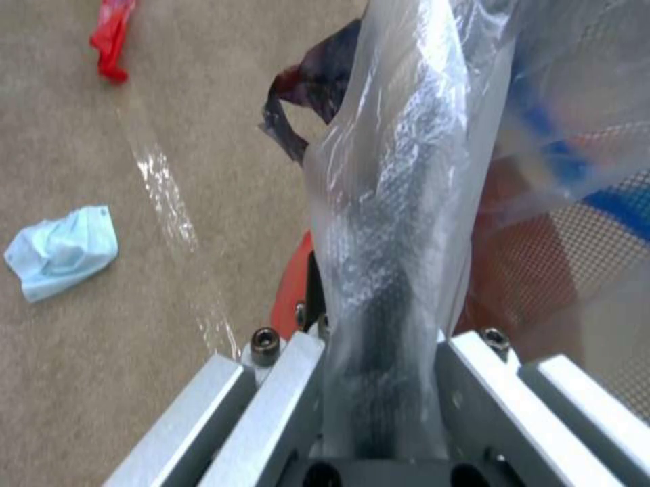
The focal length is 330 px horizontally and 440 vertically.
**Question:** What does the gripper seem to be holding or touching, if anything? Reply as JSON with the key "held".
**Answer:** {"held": "clear plastic bag or film"}

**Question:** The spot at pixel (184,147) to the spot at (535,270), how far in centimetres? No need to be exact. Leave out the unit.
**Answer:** 52

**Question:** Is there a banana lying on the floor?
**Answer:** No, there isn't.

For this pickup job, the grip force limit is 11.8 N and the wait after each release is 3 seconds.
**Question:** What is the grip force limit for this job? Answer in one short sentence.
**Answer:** The grip force limit is 11.8 N.

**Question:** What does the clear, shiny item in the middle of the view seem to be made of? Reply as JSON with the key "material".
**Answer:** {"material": "plastic"}

